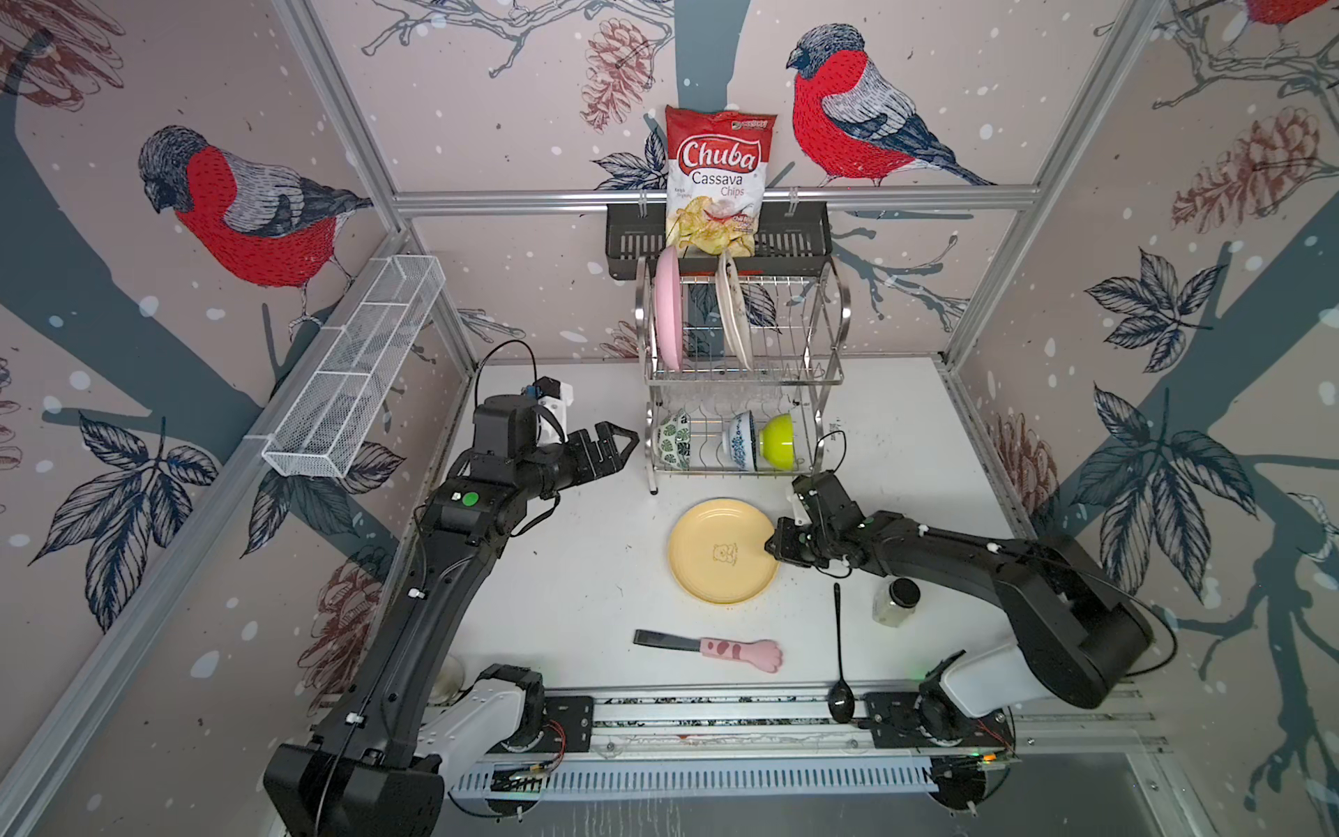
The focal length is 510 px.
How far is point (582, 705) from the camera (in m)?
0.76
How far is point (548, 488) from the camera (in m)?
0.61
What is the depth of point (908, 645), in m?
0.82
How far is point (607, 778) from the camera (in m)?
0.71
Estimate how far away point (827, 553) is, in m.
0.75
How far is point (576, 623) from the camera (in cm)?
85.8
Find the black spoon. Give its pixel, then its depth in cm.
(842, 706), 75.9 cm
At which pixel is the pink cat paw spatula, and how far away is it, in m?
(762, 654), 0.794 m
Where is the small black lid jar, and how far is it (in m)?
(884, 611), 0.796 m
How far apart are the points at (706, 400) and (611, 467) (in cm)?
45.9
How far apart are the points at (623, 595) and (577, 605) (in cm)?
7.9
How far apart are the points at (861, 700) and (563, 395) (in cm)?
64.1
